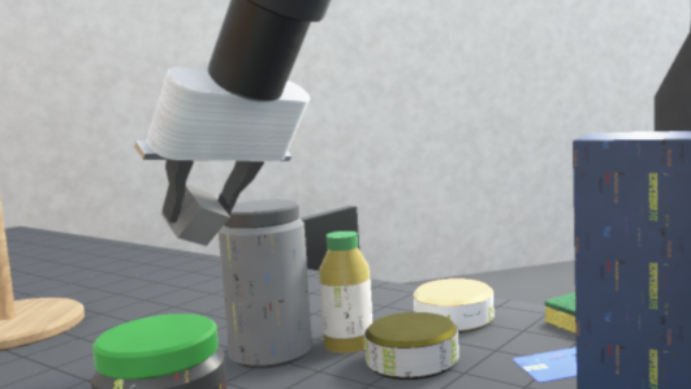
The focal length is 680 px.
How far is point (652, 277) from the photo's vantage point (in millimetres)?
411

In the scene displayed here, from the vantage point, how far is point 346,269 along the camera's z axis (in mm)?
653

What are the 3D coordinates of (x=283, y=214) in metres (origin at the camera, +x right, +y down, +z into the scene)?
(-0.055, 0.018, 0.627)

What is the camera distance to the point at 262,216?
0.619 m

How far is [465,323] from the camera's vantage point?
0.683 meters

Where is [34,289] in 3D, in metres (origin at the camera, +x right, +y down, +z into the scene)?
(-0.424, 0.130, 0.993)

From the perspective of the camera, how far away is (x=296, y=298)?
0.640 meters

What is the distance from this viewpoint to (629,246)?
1.363ft

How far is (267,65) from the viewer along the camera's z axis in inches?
18.49

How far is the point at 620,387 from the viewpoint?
0.433 meters
